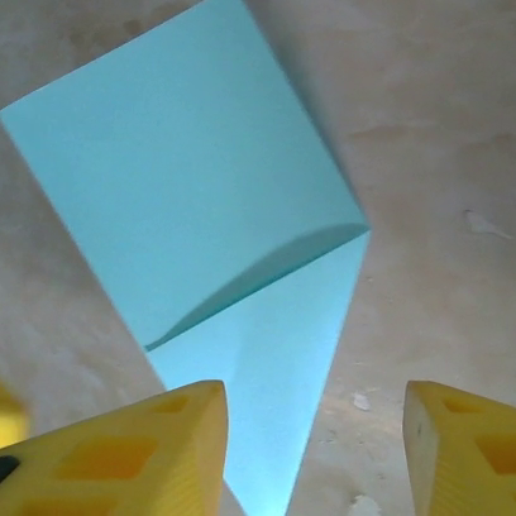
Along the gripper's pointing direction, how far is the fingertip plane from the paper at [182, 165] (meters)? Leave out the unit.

0.101

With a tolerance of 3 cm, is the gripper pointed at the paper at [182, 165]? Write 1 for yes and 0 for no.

0

